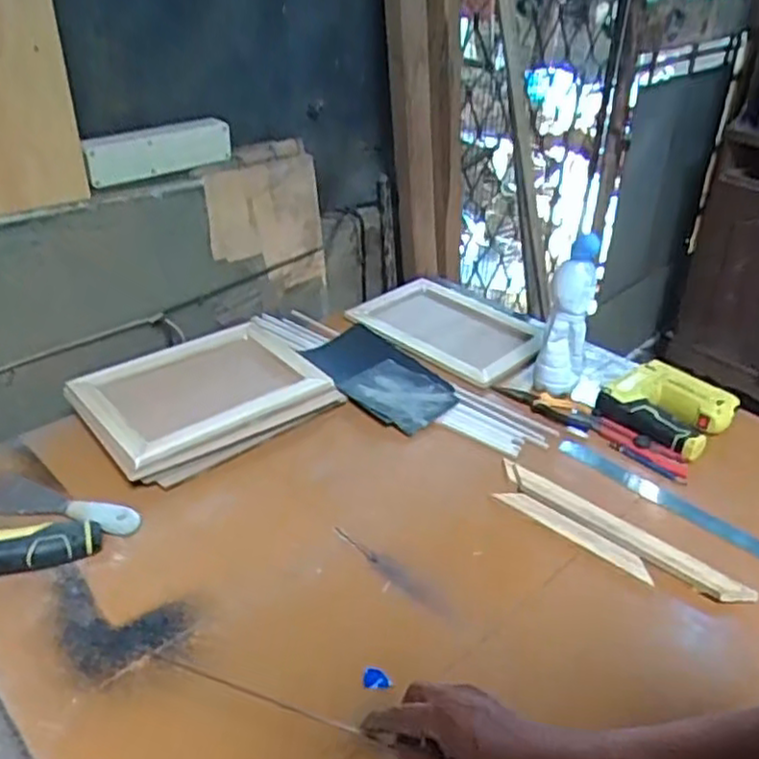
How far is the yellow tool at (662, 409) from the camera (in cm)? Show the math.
Opposite edges: (617, 378), (720, 433)
Actual size across the line of sight ≈ 16.5 cm
Apparent size = √((720 - 617)² + (433 - 378)²) = 117 px
Focal length ≈ 720 px
Depth = focal length · actual size / apparent size = 720 · 16.5 / 117 = 101.5 cm
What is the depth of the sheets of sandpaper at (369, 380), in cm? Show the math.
Opposite edges: (322, 344), (435, 421)
Actual size across the line of sight ≈ 20.0 cm
Apparent size = √((435 - 322)² + (421 - 344)²) = 137 px
Depth = focal length · actual size / apparent size = 720 · 20.0 / 137 = 105.1 cm
